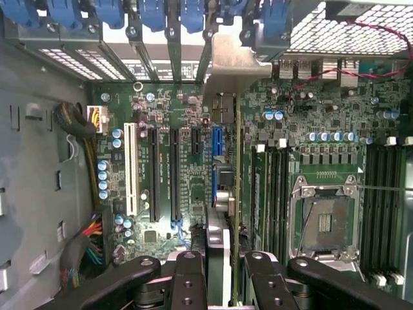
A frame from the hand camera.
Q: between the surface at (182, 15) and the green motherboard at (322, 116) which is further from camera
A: the green motherboard at (322, 116)
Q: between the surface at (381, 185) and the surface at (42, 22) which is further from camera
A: the surface at (381, 185)
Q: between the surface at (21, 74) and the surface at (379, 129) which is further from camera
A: the surface at (379, 129)
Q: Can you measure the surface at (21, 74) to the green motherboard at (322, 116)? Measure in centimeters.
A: about 25.3 cm
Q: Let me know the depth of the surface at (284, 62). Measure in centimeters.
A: about 23.2 cm
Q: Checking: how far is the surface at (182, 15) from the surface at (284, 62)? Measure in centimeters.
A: about 13.9 cm
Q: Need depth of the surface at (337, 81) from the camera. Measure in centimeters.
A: about 23.1 cm
